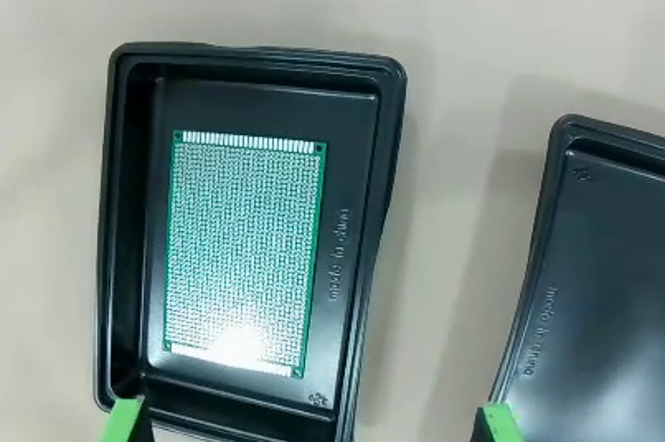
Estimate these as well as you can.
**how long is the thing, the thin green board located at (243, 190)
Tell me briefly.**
Estimated 0.120 m.

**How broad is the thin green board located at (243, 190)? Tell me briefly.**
It's about 0.078 m across.

